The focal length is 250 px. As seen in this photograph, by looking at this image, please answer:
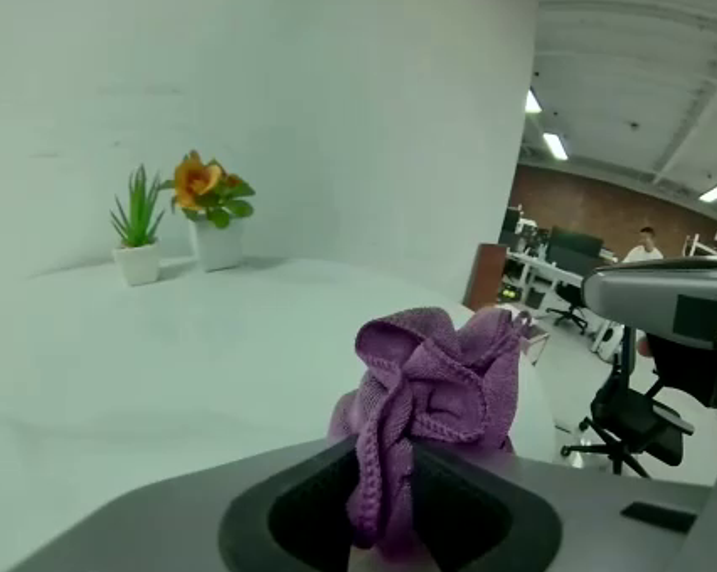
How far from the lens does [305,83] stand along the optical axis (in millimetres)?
446

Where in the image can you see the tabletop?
(58,372)

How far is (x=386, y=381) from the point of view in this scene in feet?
0.321

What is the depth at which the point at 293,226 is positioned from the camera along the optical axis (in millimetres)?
551

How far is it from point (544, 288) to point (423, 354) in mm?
3928

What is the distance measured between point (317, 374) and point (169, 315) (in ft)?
0.538

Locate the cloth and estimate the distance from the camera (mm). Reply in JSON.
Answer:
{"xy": [431, 391], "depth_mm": 97}

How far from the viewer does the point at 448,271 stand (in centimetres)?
105.1

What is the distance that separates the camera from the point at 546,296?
300.6cm

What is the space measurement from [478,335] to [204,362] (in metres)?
0.183

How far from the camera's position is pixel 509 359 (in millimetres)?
98

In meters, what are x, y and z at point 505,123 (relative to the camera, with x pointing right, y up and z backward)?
(0.666, 0.778, -0.984)

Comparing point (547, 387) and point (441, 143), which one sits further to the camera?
point (547, 387)

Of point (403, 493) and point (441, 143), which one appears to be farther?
point (441, 143)

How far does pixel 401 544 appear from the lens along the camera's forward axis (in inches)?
2.68

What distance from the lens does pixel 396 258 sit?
807 millimetres

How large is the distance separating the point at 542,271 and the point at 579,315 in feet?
3.572

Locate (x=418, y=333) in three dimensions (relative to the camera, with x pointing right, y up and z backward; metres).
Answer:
(0.027, -0.021, -0.110)

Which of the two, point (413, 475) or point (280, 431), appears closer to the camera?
point (413, 475)
